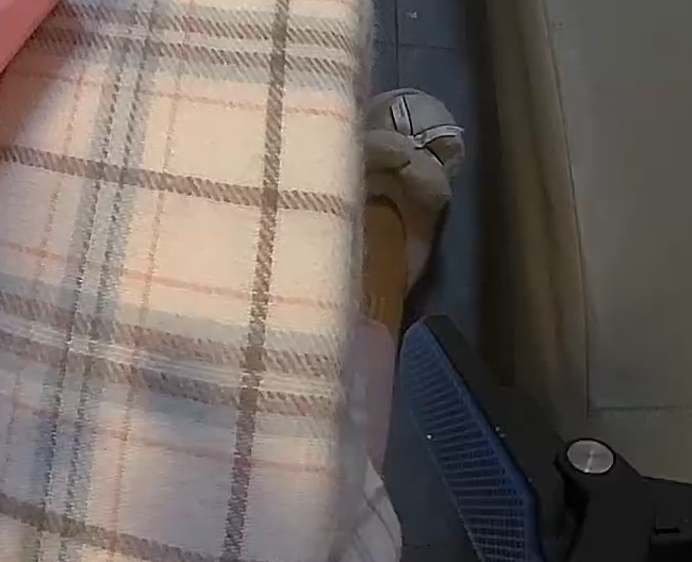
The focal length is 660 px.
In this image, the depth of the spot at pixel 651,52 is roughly 476 millimeters.
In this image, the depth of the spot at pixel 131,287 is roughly 172 millimeters.
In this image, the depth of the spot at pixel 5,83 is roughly 183 millimeters.
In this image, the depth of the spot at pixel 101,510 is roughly 155 millimeters.
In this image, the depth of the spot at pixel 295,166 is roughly 188 millimeters.
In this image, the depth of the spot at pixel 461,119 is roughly 774 millimeters.
